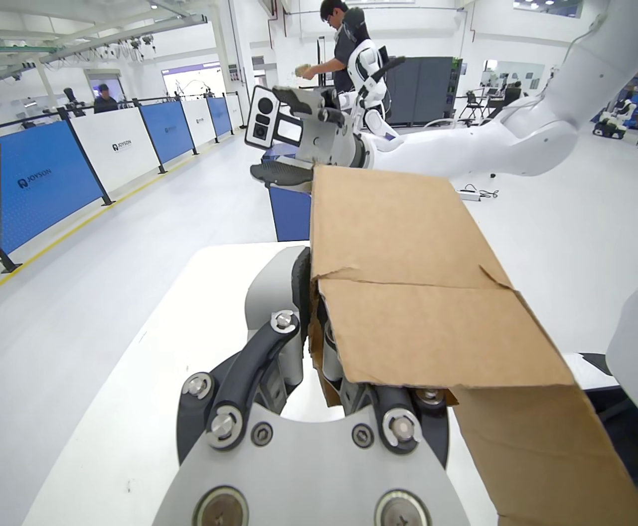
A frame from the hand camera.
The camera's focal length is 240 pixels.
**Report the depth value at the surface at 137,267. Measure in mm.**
The surface at 137,267 is at a depth of 1825 mm.

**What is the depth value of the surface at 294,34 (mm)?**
The estimated depth of the surface at 294,34 from the camera is 6923 mm.

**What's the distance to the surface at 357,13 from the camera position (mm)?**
The camera sees the surface at 357,13 at a depth of 1699 mm.

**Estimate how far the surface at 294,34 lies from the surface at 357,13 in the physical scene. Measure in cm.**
Measured in 3D, the distance from the surface at 357,13 to the surface at 294,34 is 746.3 cm.

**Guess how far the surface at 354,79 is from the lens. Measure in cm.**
In this image, the depth of the surface at 354,79 is roughly 195.4 cm.

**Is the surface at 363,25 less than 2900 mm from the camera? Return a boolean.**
True

